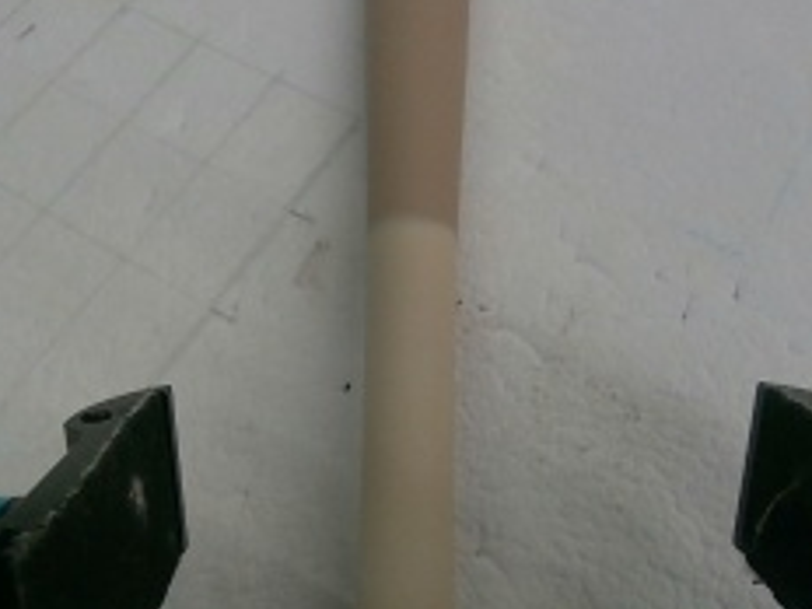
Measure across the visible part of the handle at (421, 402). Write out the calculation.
Real span ≈ 1.5 cm
Opposite edges: (365, 401), (456, 403)
Span in pixels = √((456 − 365)² + (403 − 401)²) = 91 px
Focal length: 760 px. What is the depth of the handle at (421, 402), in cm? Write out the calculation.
Distance = focal length × real span / span in pixels = 760 × 1.5 / 91 = 12.5 cm
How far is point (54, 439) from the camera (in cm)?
12.6
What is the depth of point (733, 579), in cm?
11.5
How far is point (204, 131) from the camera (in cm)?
14.7
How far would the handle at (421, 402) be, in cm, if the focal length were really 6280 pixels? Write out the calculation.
Distance = focal length × real span / span in pixels = 6280 × 1.5 / 91 = 103.5 cm
